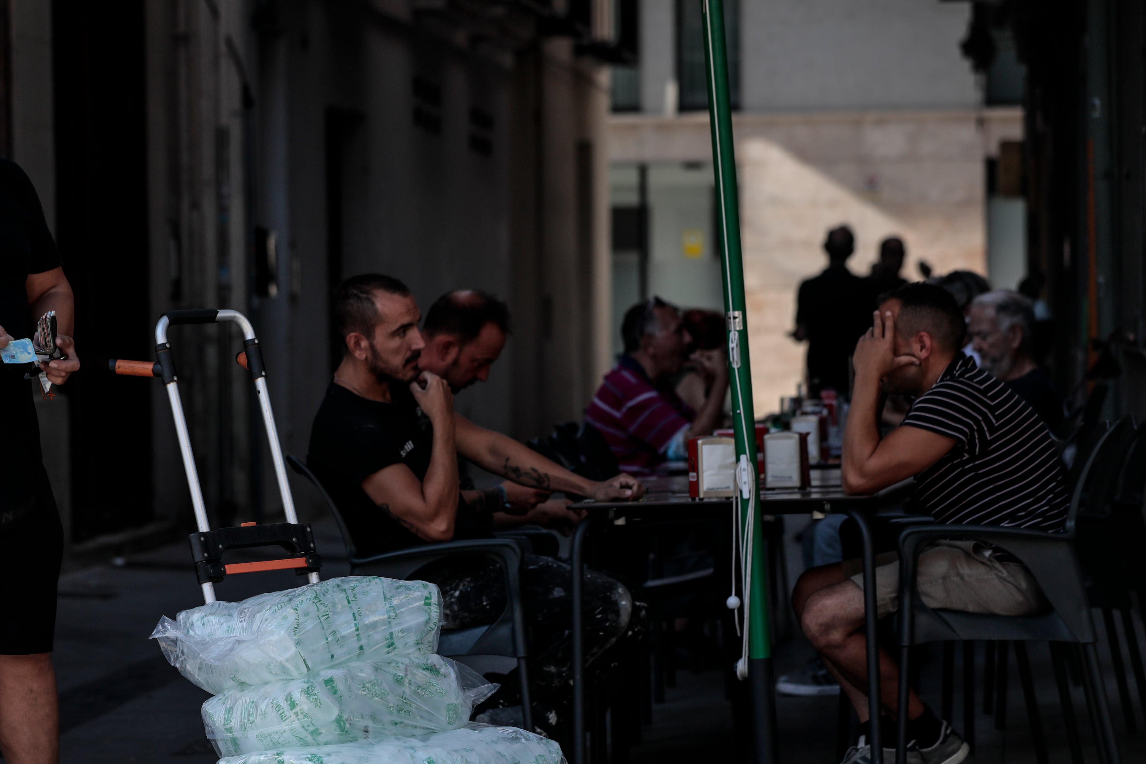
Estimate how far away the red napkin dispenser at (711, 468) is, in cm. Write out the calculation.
Edge pixels: (712, 435), (712, 498)
Physical size ≈ 15.8 cm
Size in the image = 498 - 435 = 63 px
Focal length ≈ 4070 px
Depth = focal length × physical size / size in the image = 4070 × 15.8 / 63 = 1020.7 cm
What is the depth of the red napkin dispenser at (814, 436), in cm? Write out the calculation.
Edge pixels: (812, 413), (812, 464)
Physical size ≈ 17.4 cm
Size in the image = 464 - 413 = 51 px
Depth = focal length × physical size / size in the image = 4070 × 17.4 / 51 = 1388.6 cm
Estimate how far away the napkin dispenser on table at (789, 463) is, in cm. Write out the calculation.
Edge pixels: (786, 430), (786, 487)
Physical size ≈ 15.4 cm
Size in the image = 487 - 430 = 57 px
Depth = focal length × physical size / size in the image = 4070 × 15.4 / 57 = 1099.6 cm
